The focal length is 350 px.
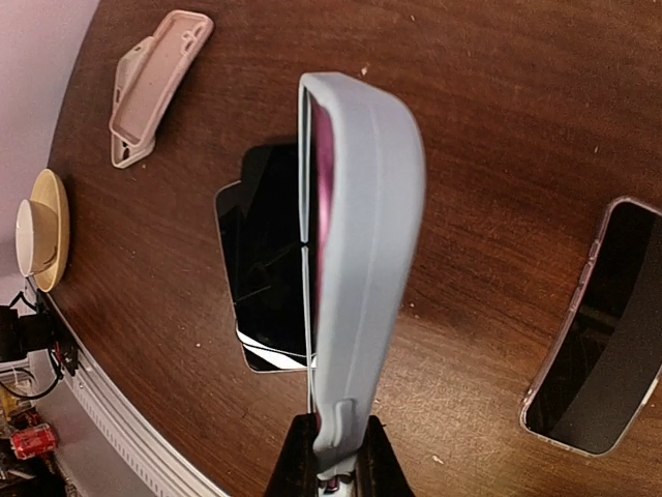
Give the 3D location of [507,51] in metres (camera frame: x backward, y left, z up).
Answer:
(-0.180, -0.108, 0.123)

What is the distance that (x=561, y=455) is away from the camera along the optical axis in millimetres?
167

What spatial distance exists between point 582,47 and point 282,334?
27.7 centimetres

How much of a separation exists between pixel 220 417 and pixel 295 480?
272 mm

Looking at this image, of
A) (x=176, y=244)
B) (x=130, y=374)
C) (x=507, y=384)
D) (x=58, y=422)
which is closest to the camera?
(x=507, y=384)

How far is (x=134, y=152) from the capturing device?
0.333 meters

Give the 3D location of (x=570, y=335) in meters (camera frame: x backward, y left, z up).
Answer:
(-0.163, -0.132, -0.050)

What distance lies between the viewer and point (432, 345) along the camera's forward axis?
0.207 metres

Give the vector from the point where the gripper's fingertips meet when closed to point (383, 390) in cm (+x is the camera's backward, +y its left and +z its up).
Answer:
(-12.9, -3.0, -4.3)

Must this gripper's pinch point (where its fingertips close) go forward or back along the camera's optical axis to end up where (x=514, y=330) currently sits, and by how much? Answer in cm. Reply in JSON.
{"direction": "forward", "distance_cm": 9.3}

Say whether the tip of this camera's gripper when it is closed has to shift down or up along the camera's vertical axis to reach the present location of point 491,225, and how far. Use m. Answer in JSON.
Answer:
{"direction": "up", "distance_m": 0.067}

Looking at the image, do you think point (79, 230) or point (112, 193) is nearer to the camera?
point (112, 193)

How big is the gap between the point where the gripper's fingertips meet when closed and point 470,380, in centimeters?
13.5

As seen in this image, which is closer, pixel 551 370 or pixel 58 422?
pixel 551 370

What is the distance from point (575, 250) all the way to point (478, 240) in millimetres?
60

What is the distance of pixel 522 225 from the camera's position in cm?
18.2

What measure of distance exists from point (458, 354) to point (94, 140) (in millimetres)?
497

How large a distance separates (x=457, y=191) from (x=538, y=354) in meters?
0.110

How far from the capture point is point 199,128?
0.955 ft

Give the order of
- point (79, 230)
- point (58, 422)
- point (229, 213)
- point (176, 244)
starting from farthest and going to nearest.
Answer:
point (58, 422), point (79, 230), point (176, 244), point (229, 213)

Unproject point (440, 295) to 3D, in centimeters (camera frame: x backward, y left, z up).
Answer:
(-20.5, -6.3, -3.0)

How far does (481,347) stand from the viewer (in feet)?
0.635

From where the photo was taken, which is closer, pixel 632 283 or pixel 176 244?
pixel 632 283

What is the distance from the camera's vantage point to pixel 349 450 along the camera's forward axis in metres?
0.067

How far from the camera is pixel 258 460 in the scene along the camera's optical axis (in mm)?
271

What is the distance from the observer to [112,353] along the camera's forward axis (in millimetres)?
374

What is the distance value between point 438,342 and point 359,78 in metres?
0.182
